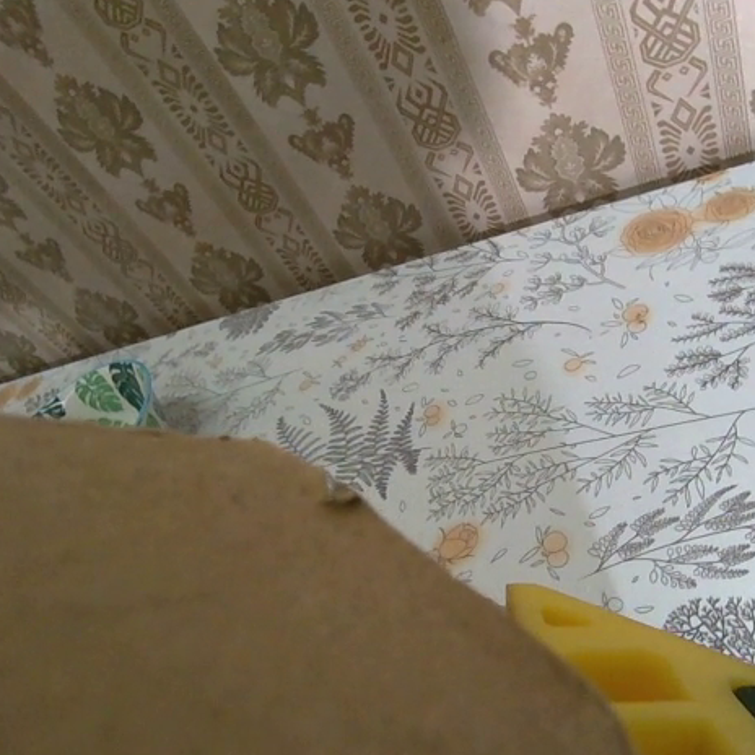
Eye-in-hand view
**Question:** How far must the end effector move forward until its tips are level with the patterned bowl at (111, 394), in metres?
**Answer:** Roughly 0.316 m ahead of the tips.

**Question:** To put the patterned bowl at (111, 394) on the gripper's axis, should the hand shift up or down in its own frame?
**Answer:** Move the gripper down.

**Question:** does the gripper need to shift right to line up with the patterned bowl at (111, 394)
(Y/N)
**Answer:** N

